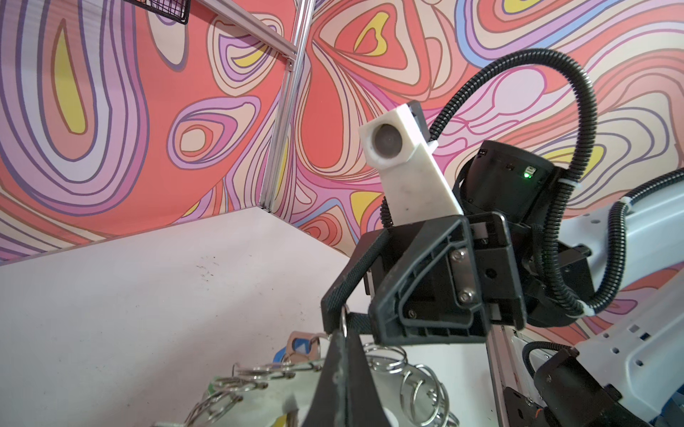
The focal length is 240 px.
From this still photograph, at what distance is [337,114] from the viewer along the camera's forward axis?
0.695 metres

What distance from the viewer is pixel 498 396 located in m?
0.402

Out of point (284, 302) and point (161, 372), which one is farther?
point (284, 302)

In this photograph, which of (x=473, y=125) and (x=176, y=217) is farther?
(x=176, y=217)

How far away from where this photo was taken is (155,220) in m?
0.546

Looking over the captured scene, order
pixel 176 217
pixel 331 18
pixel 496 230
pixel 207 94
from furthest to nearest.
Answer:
pixel 331 18 → pixel 176 217 → pixel 207 94 → pixel 496 230

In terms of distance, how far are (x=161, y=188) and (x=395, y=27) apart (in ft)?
2.160

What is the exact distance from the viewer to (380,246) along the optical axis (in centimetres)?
15.8

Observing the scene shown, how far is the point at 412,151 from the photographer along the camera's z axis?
0.150 m

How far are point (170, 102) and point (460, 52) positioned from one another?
2.079ft

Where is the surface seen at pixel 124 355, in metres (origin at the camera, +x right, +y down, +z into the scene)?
(-0.266, 0.164, 0.288)

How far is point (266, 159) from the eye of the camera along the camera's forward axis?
0.787m

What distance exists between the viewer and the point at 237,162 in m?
0.693

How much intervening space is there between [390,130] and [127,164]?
1.797ft

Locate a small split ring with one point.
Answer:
(343, 320)

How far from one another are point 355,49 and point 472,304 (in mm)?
682

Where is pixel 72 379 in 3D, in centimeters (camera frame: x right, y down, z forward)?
(-28.8, 16.9, 25.4)

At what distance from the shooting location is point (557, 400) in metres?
0.284
